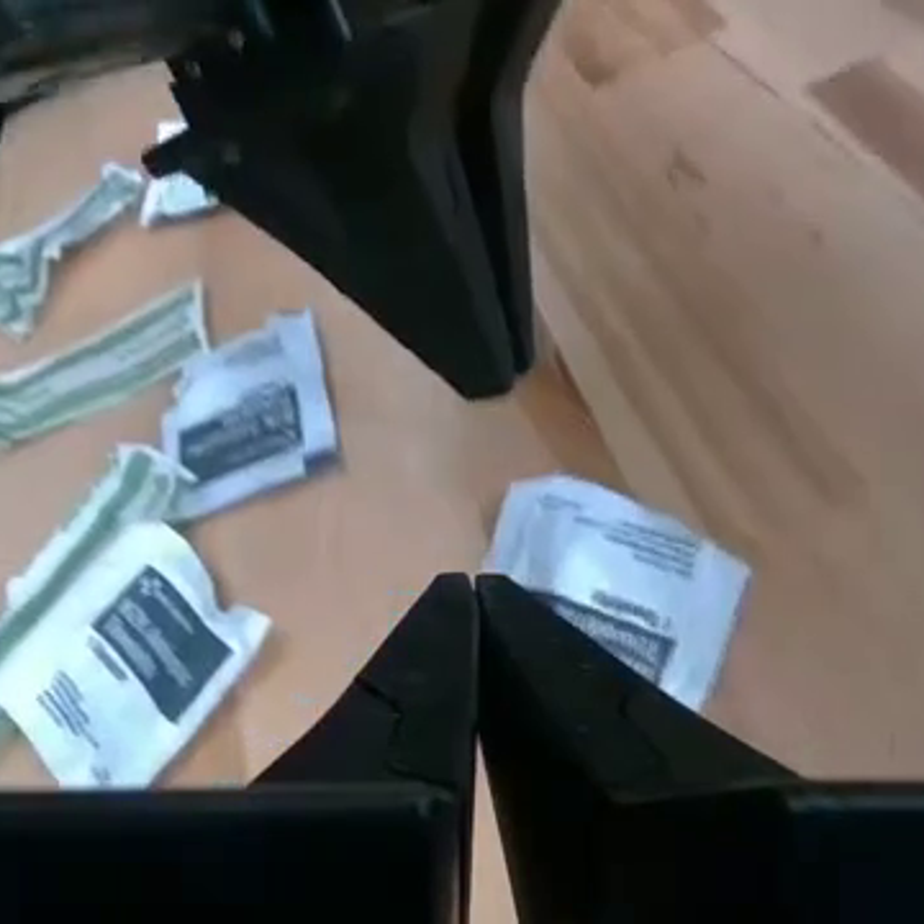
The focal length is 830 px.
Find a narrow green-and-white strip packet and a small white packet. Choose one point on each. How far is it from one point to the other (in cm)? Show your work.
Narrow green-and-white strip packet: pixel (32, 399), depth ≈ 26.0 cm
Small white packet: pixel (630, 576), depth ≈ 16.0 cm
Offset across the image ≈ 16.6 cm
Depth offset = 26.0 − 16.0 = 10.0 cm
Total distance = √(offset across the image² + depth offset²) = √(16.6² + 10.0²) = 19.4 cm
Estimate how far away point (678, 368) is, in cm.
18.6
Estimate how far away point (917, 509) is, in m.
0.15
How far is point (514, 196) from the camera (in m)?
0.17
